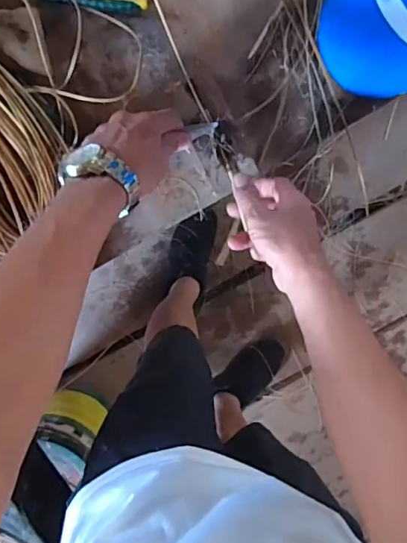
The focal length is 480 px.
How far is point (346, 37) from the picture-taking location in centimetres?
50.2

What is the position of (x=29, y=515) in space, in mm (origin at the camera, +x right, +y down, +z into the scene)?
(-184, 261, 545)

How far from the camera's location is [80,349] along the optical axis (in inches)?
50.08

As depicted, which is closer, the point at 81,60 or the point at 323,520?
the point at 323,520

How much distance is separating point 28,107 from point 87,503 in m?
0.405

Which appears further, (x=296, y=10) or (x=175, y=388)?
(x=175, y=388)

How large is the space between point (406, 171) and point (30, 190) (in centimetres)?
105.0

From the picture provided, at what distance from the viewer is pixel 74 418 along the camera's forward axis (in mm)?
1140

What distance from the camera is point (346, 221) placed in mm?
1251

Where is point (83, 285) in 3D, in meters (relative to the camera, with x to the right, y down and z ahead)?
(-0.089, 0.009, 0.371)

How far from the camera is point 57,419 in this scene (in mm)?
1098

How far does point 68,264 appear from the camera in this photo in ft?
1.167

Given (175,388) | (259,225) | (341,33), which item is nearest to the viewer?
(259,225)

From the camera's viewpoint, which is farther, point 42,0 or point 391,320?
point 391,320

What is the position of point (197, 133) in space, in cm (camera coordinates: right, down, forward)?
(-0.5, -15.3, 52.7)

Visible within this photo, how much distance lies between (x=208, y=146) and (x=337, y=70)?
0.172 m

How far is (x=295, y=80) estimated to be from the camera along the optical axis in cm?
53.9

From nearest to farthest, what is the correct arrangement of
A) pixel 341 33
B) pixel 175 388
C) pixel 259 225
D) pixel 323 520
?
pixel 323 520, pixel 259 225, pixel 341 33, pixel 175 388

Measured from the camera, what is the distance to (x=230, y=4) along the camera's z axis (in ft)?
1.737

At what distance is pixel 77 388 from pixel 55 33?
94.9 centimetres

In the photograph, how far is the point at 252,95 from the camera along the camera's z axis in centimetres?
54.2

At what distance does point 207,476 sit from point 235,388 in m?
0.806

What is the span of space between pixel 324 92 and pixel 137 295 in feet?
2.773
